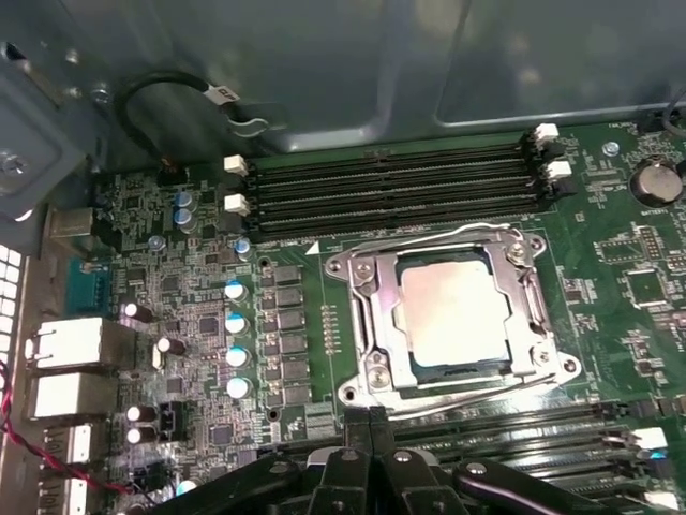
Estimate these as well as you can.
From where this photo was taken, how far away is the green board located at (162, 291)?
0.19 m
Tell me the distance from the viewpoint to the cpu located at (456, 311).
0.18 m
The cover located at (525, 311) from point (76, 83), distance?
0.20 m
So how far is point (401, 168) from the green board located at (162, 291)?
0.13 m
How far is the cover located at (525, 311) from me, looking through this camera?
0.18 m
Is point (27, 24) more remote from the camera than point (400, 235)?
nope
